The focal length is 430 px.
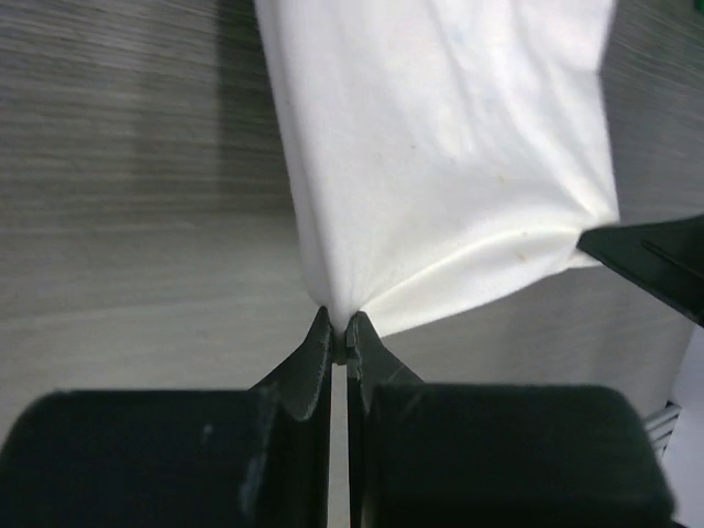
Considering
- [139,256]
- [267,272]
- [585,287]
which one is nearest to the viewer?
[139,256]

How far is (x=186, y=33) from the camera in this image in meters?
0.164

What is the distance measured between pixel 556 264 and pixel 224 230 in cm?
20.5

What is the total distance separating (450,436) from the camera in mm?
32

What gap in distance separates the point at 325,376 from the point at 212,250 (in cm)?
12.3

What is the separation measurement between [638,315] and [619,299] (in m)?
0.061

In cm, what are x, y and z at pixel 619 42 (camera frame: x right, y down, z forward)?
(19.3, -16.2, 30.8)

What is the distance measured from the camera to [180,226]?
0.606ft

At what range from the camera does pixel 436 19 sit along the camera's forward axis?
0.208 m

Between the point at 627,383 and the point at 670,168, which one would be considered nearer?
the point at 670,168

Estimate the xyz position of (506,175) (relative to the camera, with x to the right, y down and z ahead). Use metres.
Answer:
(0.092, -0.054, 0.258)

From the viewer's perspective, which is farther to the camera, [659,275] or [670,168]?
[670,168]

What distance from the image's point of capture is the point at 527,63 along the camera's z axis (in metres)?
0.248

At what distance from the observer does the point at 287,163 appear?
20.1 centimetres

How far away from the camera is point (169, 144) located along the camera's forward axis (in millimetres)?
173

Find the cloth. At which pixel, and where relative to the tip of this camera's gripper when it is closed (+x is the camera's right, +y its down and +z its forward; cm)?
(440, 165), offset (5.1, -7.3, 8.4)

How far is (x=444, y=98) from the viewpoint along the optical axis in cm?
22.3

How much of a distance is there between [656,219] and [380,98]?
36.2 centimetres
